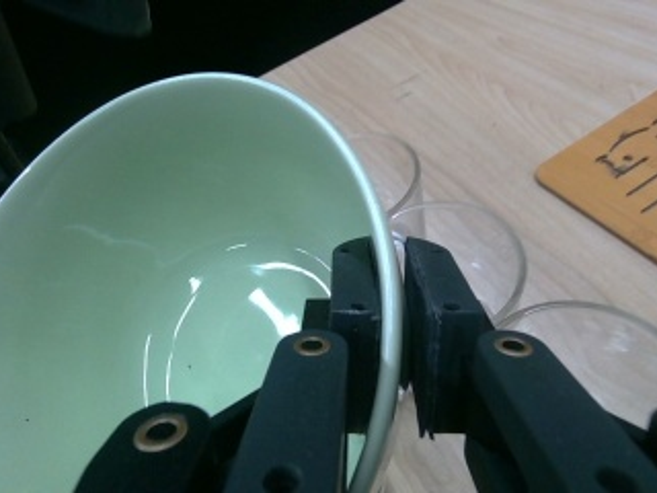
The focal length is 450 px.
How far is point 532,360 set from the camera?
0.064 metres

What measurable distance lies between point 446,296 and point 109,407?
0.487 ft

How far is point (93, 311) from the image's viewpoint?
0.583ft

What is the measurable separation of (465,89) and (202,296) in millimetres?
318

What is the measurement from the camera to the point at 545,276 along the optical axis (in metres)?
0.261

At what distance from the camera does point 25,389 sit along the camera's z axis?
15.2 cm

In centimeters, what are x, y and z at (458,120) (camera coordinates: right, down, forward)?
(11.1, -10.7, 37.1)

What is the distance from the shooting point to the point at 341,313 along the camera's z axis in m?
0.073

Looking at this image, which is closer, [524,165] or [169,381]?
[169,381]

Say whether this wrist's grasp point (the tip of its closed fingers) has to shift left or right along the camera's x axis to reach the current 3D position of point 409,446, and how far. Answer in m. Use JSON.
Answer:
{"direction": "right", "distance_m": 0.027}

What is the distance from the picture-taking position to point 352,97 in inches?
17.32

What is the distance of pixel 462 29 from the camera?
461 millimetres

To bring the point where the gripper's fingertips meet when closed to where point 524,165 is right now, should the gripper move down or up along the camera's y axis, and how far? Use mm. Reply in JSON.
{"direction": "up", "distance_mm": 66}

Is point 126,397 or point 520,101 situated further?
point 520,101

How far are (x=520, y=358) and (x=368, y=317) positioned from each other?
2.4cm

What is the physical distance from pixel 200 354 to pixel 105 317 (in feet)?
0.130

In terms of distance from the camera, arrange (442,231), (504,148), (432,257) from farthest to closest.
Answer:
(504,148)
(442,231)
(432,257)

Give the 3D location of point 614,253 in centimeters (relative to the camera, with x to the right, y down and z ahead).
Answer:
(17.1, 0.4, 25.7)

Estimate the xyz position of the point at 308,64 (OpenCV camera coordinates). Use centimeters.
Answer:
(-2.1, -20.6, 50.7)

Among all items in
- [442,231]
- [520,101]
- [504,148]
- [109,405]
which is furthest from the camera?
[520,101]

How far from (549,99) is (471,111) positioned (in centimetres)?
6.2

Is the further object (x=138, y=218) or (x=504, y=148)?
(x=504, y=148)

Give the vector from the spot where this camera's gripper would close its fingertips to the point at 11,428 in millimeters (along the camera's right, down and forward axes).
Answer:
(-110, 48, 27)

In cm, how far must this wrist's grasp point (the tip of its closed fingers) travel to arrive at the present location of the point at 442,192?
23.1

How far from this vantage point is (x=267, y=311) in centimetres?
17.3

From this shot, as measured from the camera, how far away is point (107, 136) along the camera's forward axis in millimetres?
132

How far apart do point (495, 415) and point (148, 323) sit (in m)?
0.158
